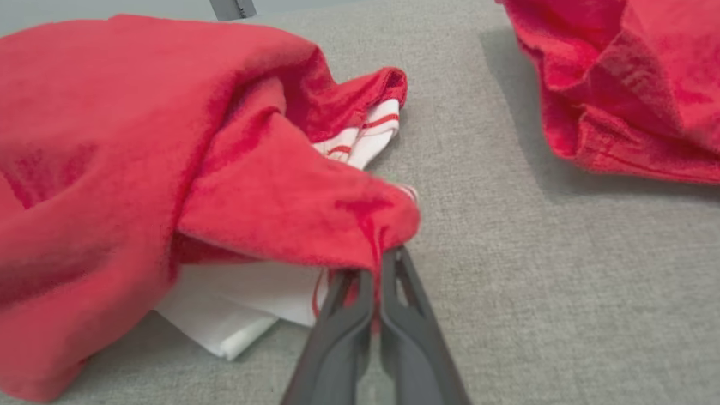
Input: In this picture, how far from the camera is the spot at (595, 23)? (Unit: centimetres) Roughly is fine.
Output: Close to 16 cm.
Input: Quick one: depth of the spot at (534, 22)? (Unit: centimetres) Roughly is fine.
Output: 19 cm, roughly.
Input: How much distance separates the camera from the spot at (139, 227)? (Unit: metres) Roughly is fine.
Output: Roughly 0.11 m from the viewpoint.
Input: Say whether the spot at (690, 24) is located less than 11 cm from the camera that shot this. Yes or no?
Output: No.
